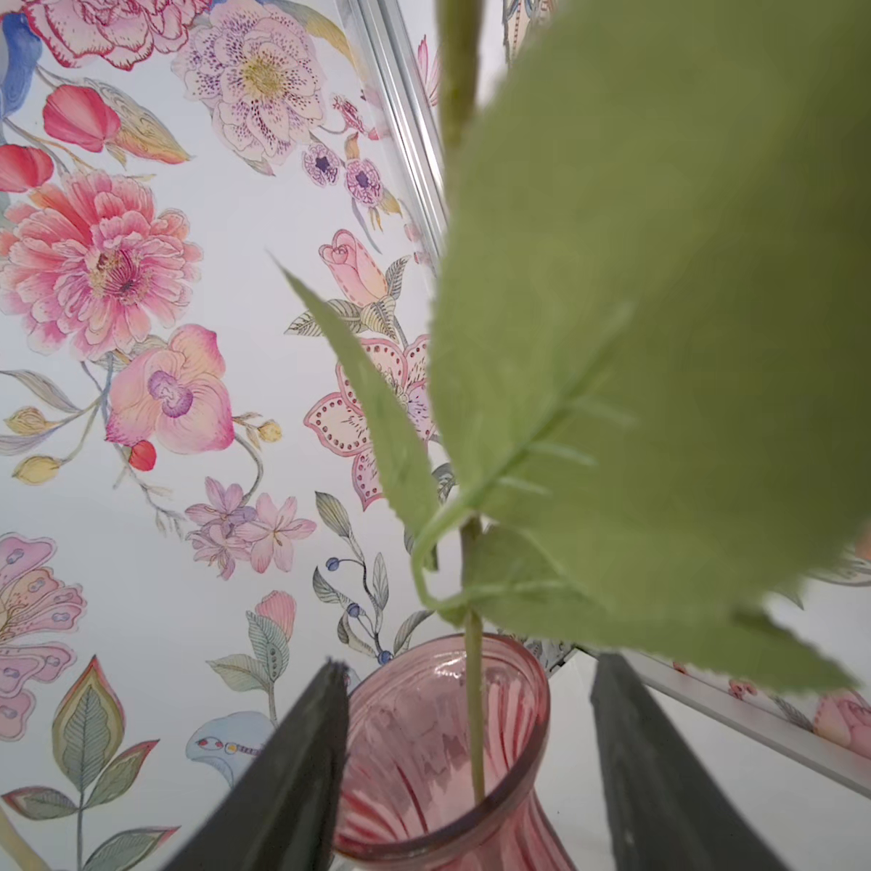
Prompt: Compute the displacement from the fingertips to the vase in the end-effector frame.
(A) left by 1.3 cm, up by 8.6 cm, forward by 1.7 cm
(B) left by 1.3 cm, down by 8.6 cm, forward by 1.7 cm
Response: (B) left by 1.3 cm, down by 8.6 cm, forward by 1.7 cm

